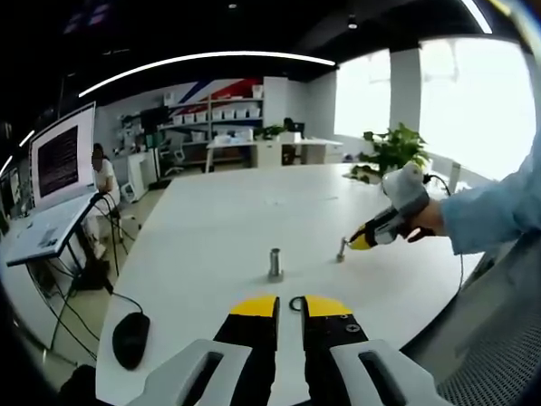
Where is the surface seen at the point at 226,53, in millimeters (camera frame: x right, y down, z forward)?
(-1063, -3337, 3243)

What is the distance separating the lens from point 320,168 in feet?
4.061

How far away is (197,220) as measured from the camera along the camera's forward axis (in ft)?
1.934

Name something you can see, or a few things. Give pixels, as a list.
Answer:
- thin ring (296, 304)

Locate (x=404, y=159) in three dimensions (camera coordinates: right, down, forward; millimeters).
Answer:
(670, -233, 783)

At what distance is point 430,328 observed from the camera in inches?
7.71

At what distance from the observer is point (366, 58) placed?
2.674m

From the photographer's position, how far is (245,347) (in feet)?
0.185

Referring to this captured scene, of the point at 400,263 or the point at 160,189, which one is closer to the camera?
the point at 400,263

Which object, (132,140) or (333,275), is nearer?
(333,275)

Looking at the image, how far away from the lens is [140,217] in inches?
93.46

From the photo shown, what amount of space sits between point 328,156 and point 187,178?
251.9 cm

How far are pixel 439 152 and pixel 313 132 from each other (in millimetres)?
3864

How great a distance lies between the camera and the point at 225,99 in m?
4.649

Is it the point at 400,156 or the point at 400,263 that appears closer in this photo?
the point at 400,263

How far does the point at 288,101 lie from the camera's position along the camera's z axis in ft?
17.209

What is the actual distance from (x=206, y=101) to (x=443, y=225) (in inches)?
225.92

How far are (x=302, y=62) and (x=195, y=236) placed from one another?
5.654 meters
